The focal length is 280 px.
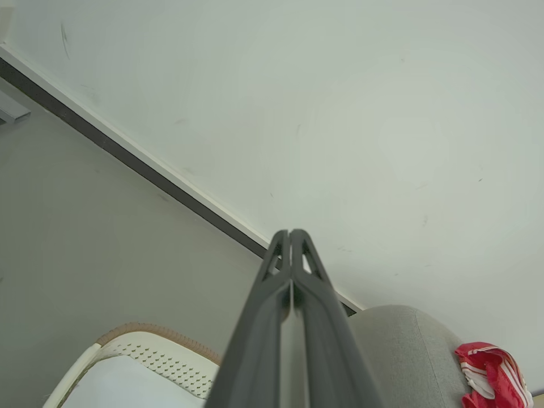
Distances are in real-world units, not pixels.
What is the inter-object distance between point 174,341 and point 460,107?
2.262 feet

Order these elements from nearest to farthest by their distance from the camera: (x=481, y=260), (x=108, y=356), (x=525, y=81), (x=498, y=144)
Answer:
(x=108, y=356)
(x=525, y=81)
(x=498, y=144)
(x=481, y=260)

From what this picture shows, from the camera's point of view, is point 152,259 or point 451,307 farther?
point 451,307

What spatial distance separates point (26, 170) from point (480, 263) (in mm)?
1165

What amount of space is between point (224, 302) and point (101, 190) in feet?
1.265

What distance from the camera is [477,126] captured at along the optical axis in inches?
22.67

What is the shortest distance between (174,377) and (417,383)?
43.4cm

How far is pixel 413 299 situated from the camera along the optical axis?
35.98 inches

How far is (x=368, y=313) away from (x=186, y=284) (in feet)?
1.454

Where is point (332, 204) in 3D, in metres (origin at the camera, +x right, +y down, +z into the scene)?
(0.162, 0.002, 0.729)

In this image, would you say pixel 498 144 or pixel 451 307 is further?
pixel 451 307

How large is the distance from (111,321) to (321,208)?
0.528m

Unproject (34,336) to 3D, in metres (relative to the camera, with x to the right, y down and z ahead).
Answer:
(-0.357, 0.199, 0.402)

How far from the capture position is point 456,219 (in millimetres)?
713

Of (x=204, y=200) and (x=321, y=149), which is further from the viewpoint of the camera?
(x=204, y=200)

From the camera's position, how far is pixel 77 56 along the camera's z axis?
0.580 meters

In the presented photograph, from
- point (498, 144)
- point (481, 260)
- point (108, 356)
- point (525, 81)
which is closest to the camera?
point (108, 356)

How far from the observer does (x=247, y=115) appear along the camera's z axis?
617 millimetres

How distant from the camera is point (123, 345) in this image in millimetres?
381

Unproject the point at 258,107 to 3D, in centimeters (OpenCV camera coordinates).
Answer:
(-2.8, -20.7, 60.6)

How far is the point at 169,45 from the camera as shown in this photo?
1.817 feet

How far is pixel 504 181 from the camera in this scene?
63.8cm

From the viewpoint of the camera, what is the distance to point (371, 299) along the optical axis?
0.935 m
